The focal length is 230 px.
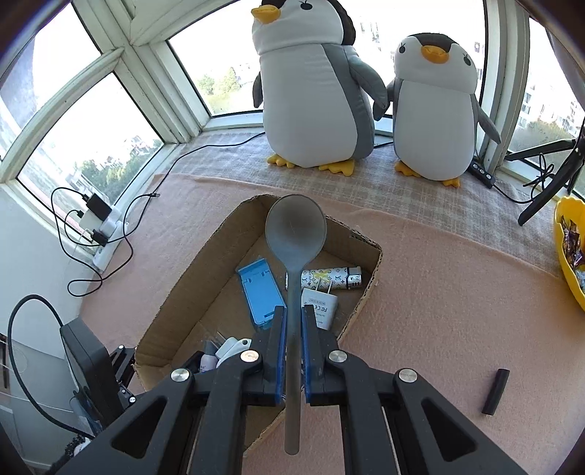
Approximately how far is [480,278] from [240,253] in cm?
30.0

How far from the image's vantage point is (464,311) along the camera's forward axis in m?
0.188

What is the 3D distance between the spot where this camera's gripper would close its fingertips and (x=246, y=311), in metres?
0.141

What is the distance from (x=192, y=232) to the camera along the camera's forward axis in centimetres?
34.6

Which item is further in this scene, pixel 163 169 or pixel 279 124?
pixel 163 169

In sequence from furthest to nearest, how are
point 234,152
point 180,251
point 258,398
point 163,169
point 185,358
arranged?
point 163,169
point 234,152
point 180,251
point 185,358
point 258,398

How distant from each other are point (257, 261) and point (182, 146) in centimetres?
49.4

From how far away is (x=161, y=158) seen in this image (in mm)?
515

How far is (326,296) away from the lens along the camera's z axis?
0.686 ft

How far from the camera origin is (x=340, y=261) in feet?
0.829

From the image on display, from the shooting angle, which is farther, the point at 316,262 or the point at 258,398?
the point at 316,262

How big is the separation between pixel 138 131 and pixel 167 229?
353mm

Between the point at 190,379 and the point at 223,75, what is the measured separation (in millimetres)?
575

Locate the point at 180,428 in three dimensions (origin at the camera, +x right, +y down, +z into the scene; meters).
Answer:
(-0.032, 0.049, 0.044)

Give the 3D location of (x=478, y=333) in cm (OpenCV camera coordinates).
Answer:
(20.0, 8.6, 17.2)

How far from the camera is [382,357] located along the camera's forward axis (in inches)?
7.71

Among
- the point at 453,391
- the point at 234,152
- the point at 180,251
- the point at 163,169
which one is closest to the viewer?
the point at 453,391

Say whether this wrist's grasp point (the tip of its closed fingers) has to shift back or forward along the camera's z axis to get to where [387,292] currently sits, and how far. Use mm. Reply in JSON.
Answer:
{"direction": "forward", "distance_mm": 96}

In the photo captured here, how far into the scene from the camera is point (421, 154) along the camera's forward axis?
0.243 meters

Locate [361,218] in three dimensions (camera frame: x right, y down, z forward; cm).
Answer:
(8.6, -4.5, 27.5)

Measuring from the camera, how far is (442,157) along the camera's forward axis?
22.8 centimetres

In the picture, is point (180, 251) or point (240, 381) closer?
point (240, 381)

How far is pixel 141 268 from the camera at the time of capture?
0.349 m

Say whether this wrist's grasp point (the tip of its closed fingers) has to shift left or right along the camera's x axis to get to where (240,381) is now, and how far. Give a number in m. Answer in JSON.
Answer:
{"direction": "left", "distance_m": 0.018}

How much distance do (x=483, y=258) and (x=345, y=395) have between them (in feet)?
0.857

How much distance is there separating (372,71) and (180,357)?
0.442 m

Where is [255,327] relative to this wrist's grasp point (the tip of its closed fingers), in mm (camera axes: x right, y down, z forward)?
(-42, 42, 100)
